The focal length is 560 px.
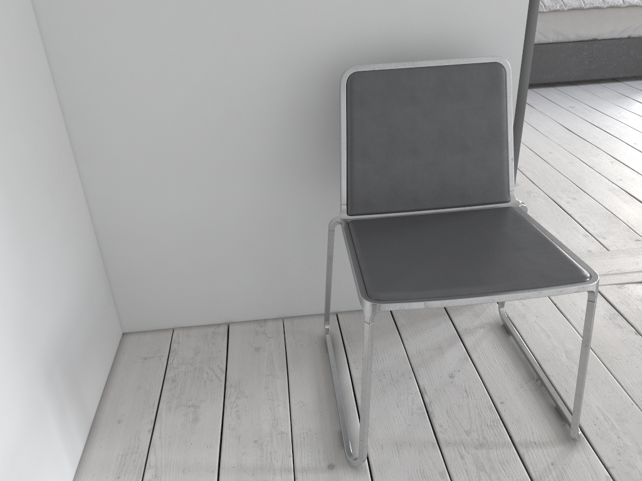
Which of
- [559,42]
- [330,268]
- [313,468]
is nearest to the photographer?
[313,468]

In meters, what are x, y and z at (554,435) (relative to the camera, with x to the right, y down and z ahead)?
(0.56, 0.47, 1.33)

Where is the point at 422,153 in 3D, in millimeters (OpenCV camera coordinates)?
(252, -213, 1384)

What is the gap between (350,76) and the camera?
4.35 feet

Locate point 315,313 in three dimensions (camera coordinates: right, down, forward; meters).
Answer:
(-0.02, 0.24, 1.79)

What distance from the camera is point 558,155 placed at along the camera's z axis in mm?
2901

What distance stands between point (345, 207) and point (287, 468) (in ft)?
2.10

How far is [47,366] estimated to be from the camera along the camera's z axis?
1.20 metres

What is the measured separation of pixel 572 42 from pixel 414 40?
306 centimetres

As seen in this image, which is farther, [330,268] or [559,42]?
[559,42]

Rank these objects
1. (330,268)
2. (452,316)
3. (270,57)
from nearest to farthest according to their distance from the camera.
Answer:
(270,57) < (330,268) < (452,316)

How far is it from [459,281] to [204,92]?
80cm

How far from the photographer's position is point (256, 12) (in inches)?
53.0

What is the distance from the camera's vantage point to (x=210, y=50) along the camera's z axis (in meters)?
1.38

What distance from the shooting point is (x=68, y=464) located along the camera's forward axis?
1263 mm

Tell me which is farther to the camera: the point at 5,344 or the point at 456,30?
the point at 456,30

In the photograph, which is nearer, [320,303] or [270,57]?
[270,57]

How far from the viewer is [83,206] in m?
1.50

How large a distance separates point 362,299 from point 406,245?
0.24 meters

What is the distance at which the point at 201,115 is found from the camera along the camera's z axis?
4.76 ft

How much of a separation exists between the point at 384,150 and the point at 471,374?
658 mm

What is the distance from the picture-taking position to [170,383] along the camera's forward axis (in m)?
1.54

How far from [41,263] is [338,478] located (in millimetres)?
813
